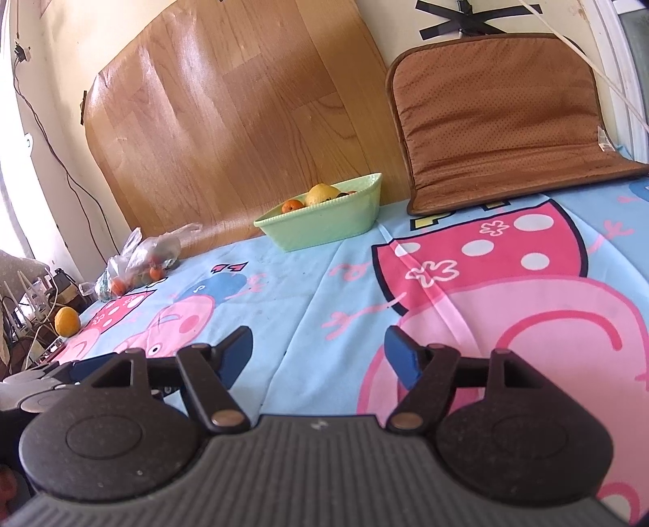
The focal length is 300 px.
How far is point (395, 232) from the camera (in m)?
0.33
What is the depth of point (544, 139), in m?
0.34
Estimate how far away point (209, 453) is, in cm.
4.5
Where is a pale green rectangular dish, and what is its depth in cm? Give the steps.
Location: (324, 226)
Opposite edges: (264, 232), (379, 200)
Size in the image = sqrt((379 - 264)**2 + (232 - 200)**2) = 119 px
Actual size ~ 15.3 cm
Distance = focal length * actual size / size in the image = 300 * 15.3 / 119 = 38.6 cm
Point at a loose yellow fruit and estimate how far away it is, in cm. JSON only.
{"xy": [67, 321], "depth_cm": 44.8}
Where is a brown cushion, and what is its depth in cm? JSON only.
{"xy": [506, 118], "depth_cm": 35.5}
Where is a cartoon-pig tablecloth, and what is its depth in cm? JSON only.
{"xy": [308, 283], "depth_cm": 29.1}
